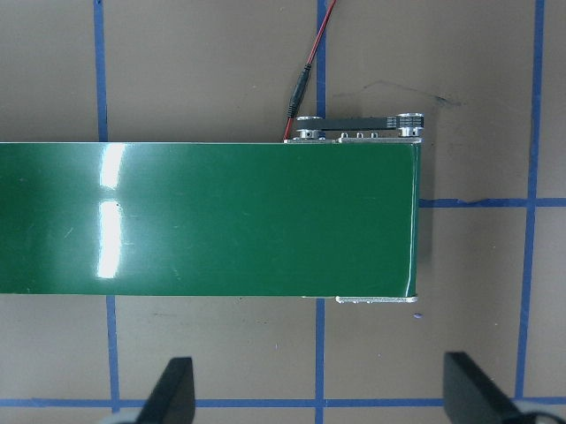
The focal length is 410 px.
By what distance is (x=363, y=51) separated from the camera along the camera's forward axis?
1.464ft

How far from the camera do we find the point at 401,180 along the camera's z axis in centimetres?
39.4

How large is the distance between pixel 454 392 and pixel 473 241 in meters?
0.369

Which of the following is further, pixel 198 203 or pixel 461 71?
pixel 461 71

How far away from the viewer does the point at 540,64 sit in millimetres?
447

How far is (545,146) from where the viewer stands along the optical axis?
1.498ft

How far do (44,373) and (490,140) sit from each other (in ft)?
1.921

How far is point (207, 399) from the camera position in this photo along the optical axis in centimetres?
48.9

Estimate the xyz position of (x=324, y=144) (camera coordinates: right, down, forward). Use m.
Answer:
(0.036, -0.064, 0.389)

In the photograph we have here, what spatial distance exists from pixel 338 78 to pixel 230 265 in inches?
9.21

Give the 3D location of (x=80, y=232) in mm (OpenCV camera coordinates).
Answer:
(-203, 21, 403)

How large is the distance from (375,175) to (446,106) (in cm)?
13.6

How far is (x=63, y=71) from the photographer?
449 mm

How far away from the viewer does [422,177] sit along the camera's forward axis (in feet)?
1.512

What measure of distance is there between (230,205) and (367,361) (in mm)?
253

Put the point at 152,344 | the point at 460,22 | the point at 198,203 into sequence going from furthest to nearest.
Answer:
the point at 152,344 > the point at 460,22 > the point at 198,203

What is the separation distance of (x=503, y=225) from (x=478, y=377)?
39.2cm

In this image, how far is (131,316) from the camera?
0.479 m

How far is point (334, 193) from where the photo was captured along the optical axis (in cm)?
39.6

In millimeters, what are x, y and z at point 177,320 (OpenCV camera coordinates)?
(-128, 128, 479)

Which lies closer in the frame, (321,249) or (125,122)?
(321,249)

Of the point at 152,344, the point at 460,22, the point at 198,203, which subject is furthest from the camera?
the point at 152,344
